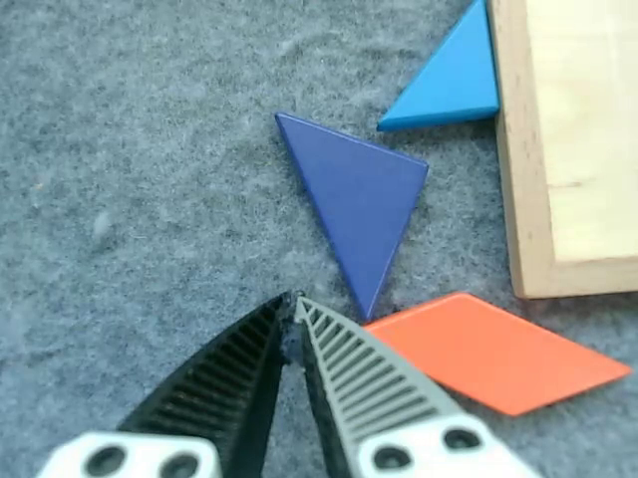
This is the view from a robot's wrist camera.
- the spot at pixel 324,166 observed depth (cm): 13
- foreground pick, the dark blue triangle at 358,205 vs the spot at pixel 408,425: spot at pixel 408,425
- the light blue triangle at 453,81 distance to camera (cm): 13
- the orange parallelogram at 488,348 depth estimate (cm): 12
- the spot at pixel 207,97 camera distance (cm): 14
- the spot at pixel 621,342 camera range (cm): 13
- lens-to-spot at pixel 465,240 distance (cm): 13
